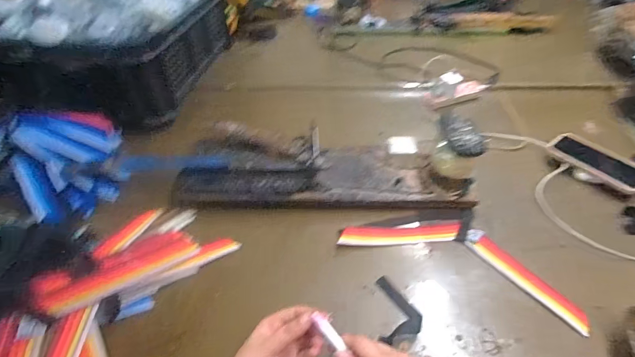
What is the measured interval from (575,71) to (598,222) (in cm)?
79.5

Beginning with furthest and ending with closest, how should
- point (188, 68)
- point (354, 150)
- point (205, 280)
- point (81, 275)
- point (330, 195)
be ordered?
point (188, 68) → point (354, 150) → point (330, 195) → point (205, 280) → point (81, 275)

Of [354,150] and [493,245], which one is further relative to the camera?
[354,150]

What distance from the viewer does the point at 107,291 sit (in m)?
0.46

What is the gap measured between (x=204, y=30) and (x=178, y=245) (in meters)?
0.67

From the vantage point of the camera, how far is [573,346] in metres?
0.43

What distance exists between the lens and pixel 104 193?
65.2 centimetres

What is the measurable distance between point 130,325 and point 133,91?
1.668 feet

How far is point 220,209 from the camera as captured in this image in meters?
0.60

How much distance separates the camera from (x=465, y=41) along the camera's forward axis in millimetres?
1117

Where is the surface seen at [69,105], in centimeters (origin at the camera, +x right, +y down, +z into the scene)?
(-47.8, -14.0, 67.3)

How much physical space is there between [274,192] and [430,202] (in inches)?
10.48

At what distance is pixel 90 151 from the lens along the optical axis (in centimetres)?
67.8

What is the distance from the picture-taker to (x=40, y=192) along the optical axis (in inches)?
24.04

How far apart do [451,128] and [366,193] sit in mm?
170

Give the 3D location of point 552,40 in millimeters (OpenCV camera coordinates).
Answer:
(749, -439, 1113)

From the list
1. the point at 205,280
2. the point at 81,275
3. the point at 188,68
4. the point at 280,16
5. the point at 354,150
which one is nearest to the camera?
the point at 81,275

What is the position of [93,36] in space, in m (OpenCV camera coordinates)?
(-0.432, -0.275, 0.676)

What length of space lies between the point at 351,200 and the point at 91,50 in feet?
1.95

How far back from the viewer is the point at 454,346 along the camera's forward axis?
0.43 meters

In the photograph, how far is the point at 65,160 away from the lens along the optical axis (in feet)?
2.13

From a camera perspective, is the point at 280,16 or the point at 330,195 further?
the point at 280,16

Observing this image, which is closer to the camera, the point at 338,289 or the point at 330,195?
the point at 338,289
